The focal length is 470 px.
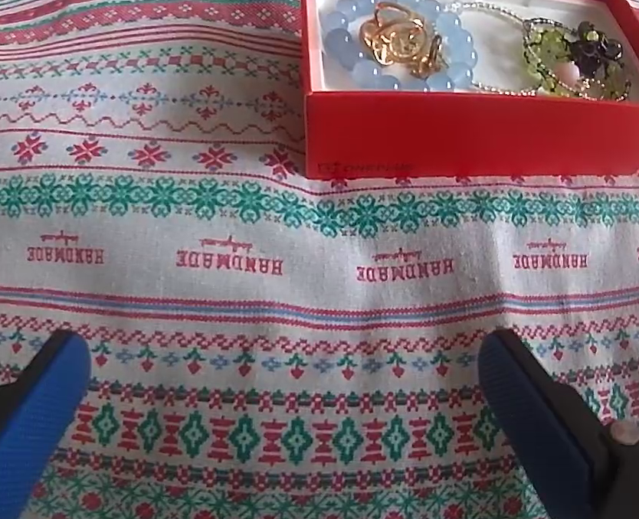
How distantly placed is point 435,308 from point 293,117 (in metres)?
0.11

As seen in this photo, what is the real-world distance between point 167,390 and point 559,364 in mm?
155

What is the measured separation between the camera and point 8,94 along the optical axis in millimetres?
189

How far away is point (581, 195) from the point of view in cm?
20.6

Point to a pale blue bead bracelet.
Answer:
[453,47]

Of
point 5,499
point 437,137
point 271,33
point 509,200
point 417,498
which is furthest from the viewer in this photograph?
point 271,33

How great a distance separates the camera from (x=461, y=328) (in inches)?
7.13

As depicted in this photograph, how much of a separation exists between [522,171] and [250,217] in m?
0.13

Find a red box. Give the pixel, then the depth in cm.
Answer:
[484, 138], 18.1 cm

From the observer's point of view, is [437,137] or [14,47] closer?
[437,137]

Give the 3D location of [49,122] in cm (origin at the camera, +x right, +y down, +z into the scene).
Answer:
(-12.5, -6.1, 18.5)

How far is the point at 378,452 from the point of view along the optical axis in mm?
161

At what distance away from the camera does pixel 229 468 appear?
15.3cm

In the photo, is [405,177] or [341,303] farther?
[405,177]

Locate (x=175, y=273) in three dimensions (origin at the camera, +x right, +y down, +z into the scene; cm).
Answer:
(-5.4, 0.6, 17.2)

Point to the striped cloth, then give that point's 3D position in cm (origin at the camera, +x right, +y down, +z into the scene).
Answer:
[71,104], at (-11.6, -7.1, 19.1)

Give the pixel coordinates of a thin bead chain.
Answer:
(493, 8)

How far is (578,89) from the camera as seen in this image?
186 millimetres

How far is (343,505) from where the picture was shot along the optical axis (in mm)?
153

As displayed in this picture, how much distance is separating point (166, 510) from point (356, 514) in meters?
0.07

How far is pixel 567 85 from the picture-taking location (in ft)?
0.60
